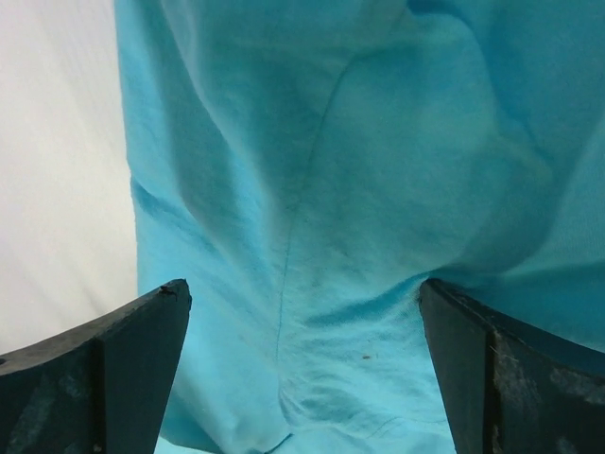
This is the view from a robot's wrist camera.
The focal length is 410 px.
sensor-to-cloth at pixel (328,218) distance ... 12.9 centimeters
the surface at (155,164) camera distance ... 14.5 centimeters
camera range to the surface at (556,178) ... 10.0 centimeters
